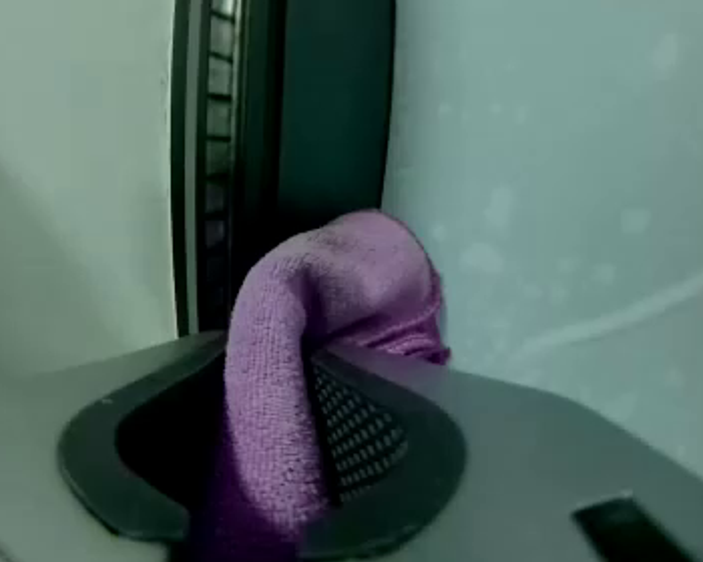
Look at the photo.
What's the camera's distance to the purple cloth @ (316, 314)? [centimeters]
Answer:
10.7
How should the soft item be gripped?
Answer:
Pinch a fold firmly
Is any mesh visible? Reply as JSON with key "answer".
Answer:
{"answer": "yes"}
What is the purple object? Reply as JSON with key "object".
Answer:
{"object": "cloth"}
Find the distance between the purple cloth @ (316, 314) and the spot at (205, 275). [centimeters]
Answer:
4.7
